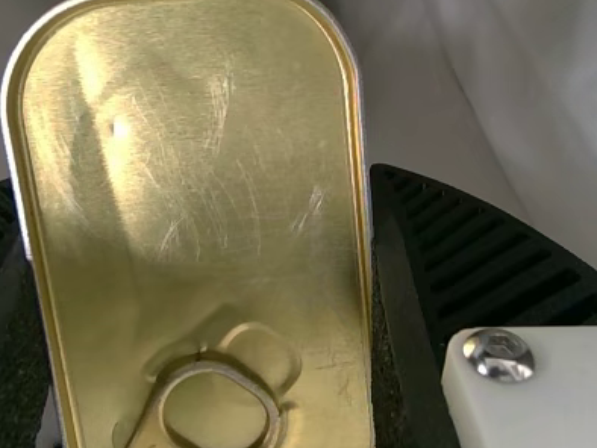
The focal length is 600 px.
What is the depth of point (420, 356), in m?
0.07
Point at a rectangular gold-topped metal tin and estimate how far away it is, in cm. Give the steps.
Location: (185, 141)
Edge pixels: (32, 261), (370, 234)
Apparent size = √((370 − 32)² + (261 − 234)²) = 339 px
Physical size ≈ 5.3 cm
Depth = focal length × physical size / apparent size = 600 × 5.3 / 339 = 9.4 cm
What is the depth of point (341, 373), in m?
0.10
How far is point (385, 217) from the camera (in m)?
0.10
